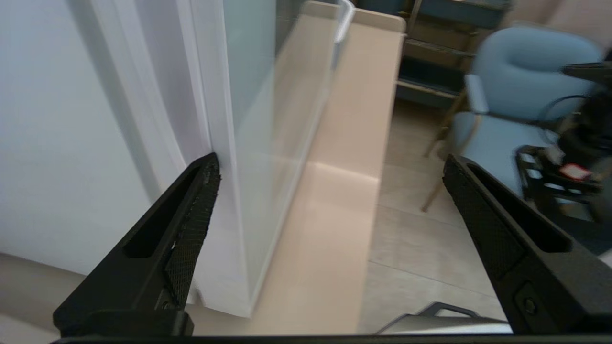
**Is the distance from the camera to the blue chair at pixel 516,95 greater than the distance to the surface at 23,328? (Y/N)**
Y

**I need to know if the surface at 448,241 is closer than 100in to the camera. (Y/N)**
Y

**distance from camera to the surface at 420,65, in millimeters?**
2031mm

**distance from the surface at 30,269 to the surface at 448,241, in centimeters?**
153.5cm

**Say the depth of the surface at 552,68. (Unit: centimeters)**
132.6cm

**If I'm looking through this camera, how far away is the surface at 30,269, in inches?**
11.0in

